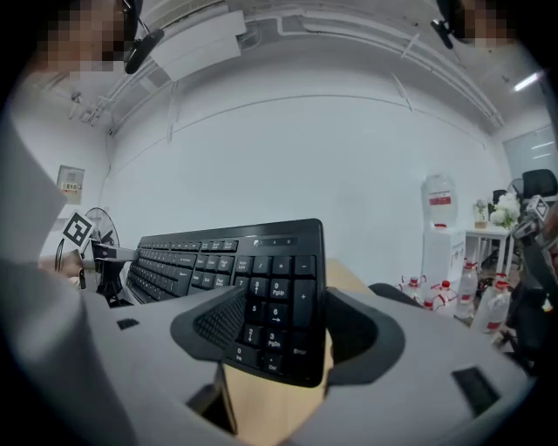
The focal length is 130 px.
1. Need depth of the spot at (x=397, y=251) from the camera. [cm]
77.3 cm
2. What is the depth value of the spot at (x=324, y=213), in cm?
84.9 cm
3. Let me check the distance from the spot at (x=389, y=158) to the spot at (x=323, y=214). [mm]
712 mm
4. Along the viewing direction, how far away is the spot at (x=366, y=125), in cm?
78.0 cm
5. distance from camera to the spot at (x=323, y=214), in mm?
851 mm
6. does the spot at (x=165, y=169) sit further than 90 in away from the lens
no
